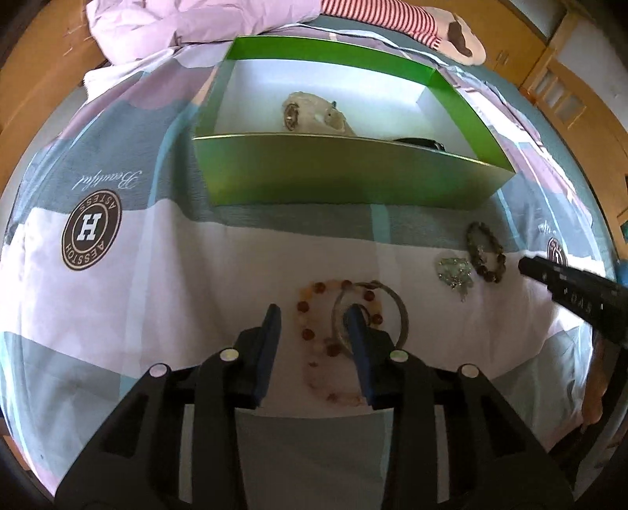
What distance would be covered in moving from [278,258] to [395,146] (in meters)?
0.11

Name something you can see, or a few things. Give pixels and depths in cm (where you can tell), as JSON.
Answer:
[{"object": "metal ring", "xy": [397, 310]}, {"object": "green box", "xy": [345, 173], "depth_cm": 16.1}, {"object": "orange bead bracelet", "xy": [314, 334]}]

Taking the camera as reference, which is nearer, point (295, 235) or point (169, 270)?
point (169, 270)

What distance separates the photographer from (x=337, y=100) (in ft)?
0.87

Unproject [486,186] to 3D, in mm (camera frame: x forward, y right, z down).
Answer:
(187, 169, -62)

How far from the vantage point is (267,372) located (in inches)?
2.98

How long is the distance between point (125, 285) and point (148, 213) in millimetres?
62

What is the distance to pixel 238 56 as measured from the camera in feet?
0.70

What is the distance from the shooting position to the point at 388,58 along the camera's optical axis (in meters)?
0.23

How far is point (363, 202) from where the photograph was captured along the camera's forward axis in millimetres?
201

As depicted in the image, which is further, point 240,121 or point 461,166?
point 240,121

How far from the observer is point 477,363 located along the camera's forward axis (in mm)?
161

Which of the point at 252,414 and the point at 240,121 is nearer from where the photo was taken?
the point at 252,414

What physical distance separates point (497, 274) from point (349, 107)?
260 millimetres

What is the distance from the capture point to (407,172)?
166 mm

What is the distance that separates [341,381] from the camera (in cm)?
14.3

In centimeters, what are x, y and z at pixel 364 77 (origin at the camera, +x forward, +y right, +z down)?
(26.1, 6.8, -23.3)

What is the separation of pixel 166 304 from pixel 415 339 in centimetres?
18.1
